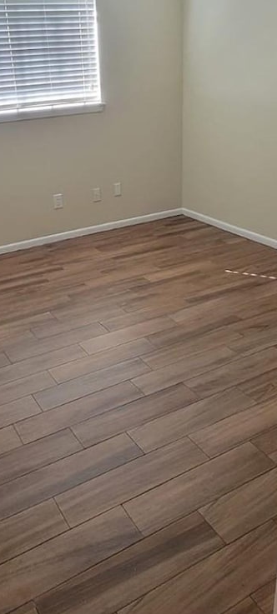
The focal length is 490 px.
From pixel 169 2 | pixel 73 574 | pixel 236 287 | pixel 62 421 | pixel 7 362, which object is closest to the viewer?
pixel 73 574

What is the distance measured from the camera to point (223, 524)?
1.69 m

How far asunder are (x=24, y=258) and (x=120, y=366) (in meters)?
1.79

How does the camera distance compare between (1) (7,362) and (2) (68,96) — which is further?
(2) (68,96)

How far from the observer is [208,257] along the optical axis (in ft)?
12.7

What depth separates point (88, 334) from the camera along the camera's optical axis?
9.39ft

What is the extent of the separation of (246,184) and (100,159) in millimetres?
1289

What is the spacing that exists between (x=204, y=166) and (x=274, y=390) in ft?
9.03

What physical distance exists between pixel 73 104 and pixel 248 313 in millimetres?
2312

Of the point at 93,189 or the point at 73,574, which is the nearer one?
the point at 73,574

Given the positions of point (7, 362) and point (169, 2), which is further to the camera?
point (169, 2)

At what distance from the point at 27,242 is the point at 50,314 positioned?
4.20ft

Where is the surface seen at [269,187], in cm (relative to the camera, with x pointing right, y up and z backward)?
(104, 97, -389)

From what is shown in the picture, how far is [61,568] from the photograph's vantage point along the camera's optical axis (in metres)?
1.56

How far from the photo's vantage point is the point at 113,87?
409 centimetres

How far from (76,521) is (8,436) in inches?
21.5

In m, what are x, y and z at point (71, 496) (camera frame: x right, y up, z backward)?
(-0.25, -0.68, -1.81)

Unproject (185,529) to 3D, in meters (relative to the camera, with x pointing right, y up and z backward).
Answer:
(0.15, -0.73, -1.67)

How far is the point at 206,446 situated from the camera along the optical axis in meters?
2.01

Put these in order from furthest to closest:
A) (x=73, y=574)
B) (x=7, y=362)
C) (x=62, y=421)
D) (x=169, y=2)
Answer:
(x=169, y=2)
(x=7, y=362)
(x=62, y=421)
(x=73, y=574)

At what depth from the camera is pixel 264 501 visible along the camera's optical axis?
5.78 ft

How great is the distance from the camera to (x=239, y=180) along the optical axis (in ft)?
13.6

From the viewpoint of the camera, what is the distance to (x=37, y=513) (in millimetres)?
1743
